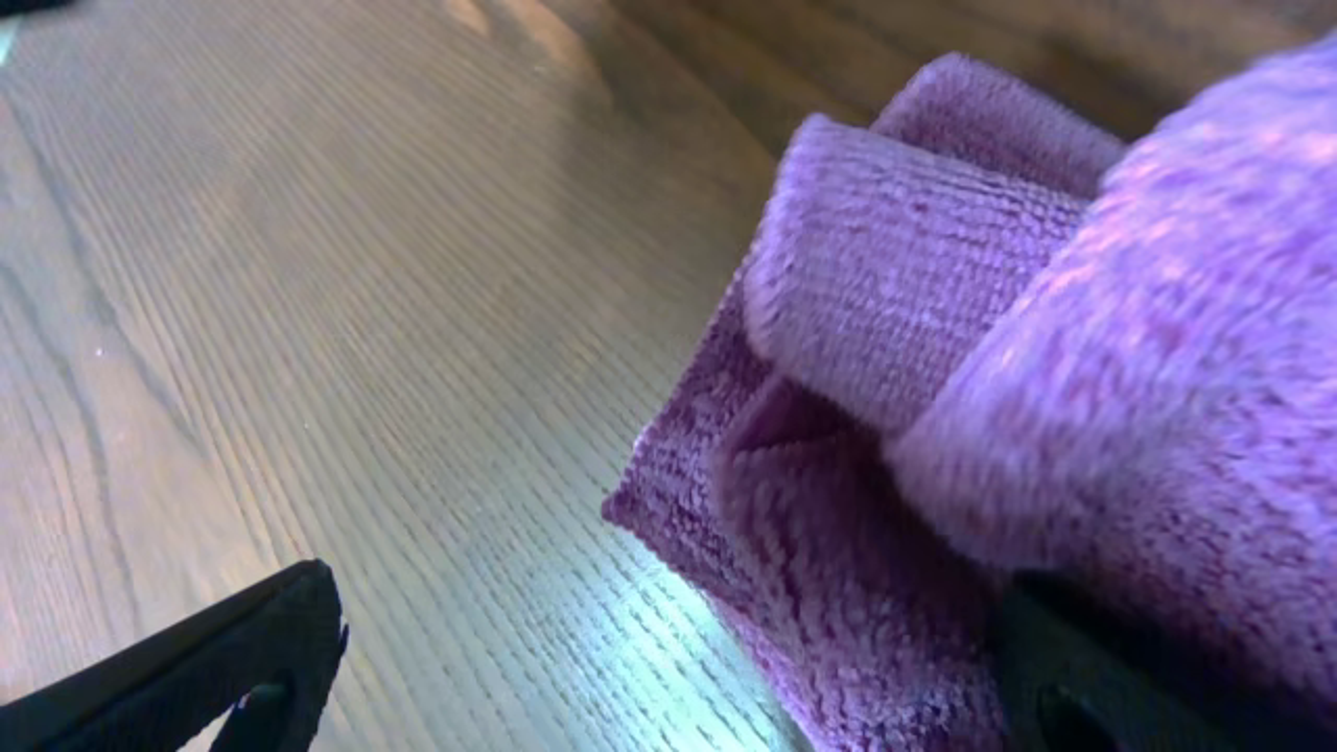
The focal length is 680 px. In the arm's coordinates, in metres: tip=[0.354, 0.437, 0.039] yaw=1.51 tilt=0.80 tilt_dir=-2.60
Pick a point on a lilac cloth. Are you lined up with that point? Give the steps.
Lilac cloth: pixel (1074, 383)
Going straight down, the gripper lands at: (780, 590)
Gap right in the image ≈ 0.052 m
Gap up in the image ≈ 0.027 m
Image right, in the arm's axes = (cos(yaw), sin(yaw)) = (cos(1.51), sin(1.51)) = (0.061, 0.998)
Image up, in the arm's axes = (-sin(yaw), cos(yaw)) = (-0.998, 0.061)
Move = gap right × image right + gap up × image up = 0.052 × (0.061, 0.998) + 0.027 × (-0.998, 0.061) = (-0.024, 0.054) m
Target = tip + move = (0.354, 0.437) + (-0.024, 0.054) = (0.330, 0.491) m
Length of the move = √((-0.024)² + 0.054²) = 0.059 m
Lined up (within 0.02 m)? 0.059 ≥ 0.02, so no
